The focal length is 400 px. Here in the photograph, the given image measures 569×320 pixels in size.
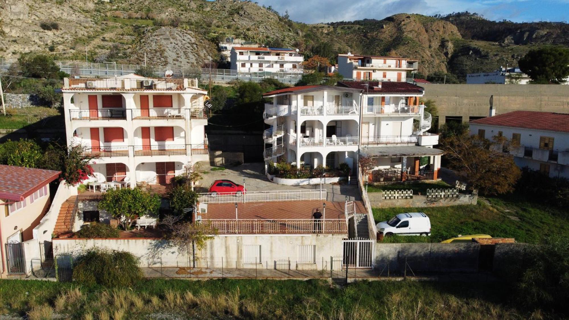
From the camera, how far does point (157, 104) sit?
89.6 ft

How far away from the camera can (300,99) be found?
3086 cm

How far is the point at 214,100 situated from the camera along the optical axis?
44625mm

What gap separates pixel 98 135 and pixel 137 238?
11.4 m

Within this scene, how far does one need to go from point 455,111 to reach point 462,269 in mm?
33090

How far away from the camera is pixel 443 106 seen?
47.2m

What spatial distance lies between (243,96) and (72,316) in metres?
32.8

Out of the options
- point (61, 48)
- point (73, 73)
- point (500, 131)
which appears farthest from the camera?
point (61, 48)

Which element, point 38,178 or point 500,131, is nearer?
point 38,178

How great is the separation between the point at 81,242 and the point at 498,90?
48264 millimetres

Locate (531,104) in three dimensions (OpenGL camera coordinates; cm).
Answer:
(3058, 683, -4944)

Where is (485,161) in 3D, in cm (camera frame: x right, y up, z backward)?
(1318, -13, -2619)

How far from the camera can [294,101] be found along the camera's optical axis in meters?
30.7

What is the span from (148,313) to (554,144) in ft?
99.1

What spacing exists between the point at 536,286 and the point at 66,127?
85.7 feet

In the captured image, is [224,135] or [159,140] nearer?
[159,140]

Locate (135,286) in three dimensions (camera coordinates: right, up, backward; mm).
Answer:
(-6228, -5284, -16672)

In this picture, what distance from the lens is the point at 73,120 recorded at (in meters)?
25.0

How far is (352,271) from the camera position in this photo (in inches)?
723

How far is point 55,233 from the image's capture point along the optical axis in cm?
2038

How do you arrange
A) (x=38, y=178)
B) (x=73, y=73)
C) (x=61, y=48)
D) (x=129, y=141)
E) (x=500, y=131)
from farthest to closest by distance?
1. (x=61, y=48)
2. (x=73, y=73)
3. (x=500, y=131)
4. (x=129, y=141)
5. (x=38, y=178)

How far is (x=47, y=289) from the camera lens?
53.3 ft

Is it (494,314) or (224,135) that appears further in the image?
(224,135)
